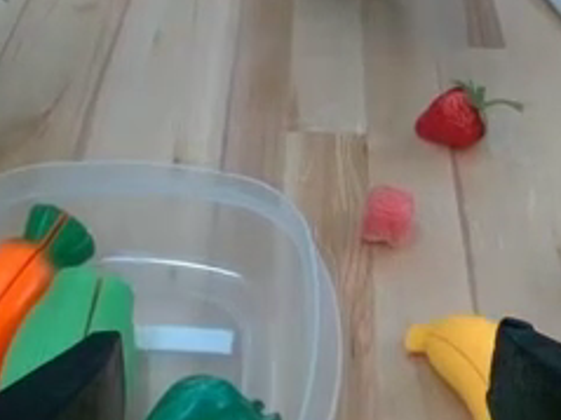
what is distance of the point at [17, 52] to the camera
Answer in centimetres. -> 47.7 cm
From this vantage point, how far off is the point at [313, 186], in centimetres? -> 39.9 cm
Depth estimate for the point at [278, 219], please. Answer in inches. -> 12.7 in
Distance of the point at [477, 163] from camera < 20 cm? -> no
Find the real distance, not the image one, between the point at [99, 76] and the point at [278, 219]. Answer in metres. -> 0.195 m
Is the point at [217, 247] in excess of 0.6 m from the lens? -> no
